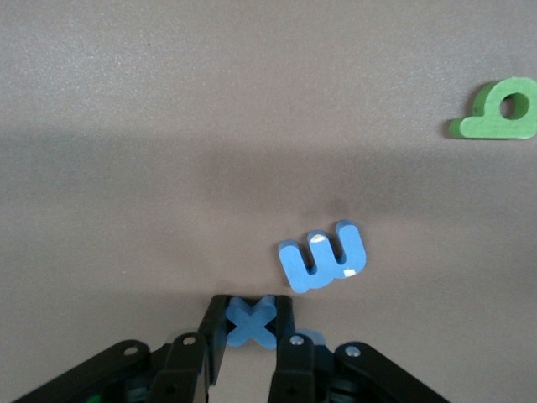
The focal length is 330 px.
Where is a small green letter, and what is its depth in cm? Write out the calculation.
Location: (487, 123)
Opposite edges: (493, 82), (493, 138)
Size in the image = 138 - 82 = 56 px
Actual size ≈ 2.2 cm
Distance from the camera = focal length × actual size / size in the image = 330 × 2.2 / 56 = 13.0 cm
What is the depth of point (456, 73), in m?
0.13
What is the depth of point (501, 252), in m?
0.15
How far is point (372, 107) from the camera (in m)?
0.14
